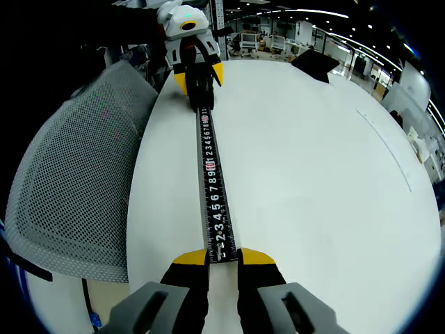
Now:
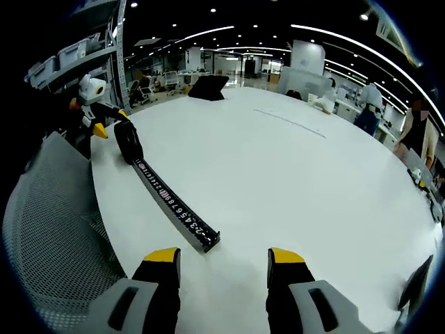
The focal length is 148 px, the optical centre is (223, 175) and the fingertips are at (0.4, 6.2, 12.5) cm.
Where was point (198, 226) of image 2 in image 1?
[223, 231]
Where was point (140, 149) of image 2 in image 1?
[211, 99]
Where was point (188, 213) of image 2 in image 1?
[223, 208]
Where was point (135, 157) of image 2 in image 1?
[202, 106]
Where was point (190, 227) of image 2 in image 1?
[213, 228]
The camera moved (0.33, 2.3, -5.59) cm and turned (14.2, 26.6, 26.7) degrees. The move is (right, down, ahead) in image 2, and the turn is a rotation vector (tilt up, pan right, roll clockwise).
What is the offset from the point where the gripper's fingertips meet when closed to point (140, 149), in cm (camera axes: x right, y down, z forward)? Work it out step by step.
In image 1: (211, 99)
Lens distortion: too large to triangulate
Estimated depth ≈ 27.1 cm
Right of the camera ≈ -17.4 cm
Down from the camera ≈ -5.5 cm
Offset = (right, down, depth) − fingertips = (-17.4, -5.5, 27.1) − (0.4, 6.2, 12.5) = (-17.8, -11.7, 14.6) cm
If I closed now, would that point be between the fingertips? no
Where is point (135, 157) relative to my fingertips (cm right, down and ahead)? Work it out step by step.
In image 1: (202, 106)
Lens distortion: too large to triangulate
Estimated depth ≈ 26.6 cm
Right of the camera ≈ -18.4 cm
Down from the camera ≈ -3.8 cm
Offset = (right, down, depth) − fingertips = (-18.4, -3.8, 26.6) − (0.4, 6.2, 12.5) = (-18.8, -10.0, 14.1) cm
If I closed now, would that point be between the fingertips? no
